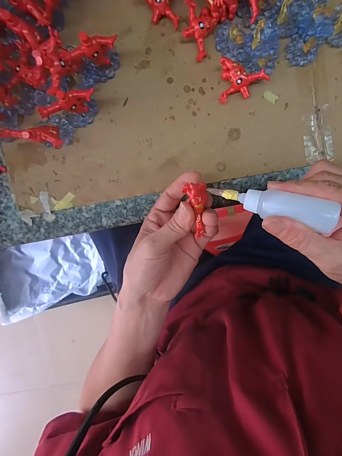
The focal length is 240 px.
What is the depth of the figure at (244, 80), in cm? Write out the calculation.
Opposite edges: (221, 77), (269, 77)
True size ~ 4.8 cm
Size in pixels = 269 - 221 = 48 px
Depth = focal length * true size / size in pixels = 240 * 4.8 / 48 = 24.0 cm
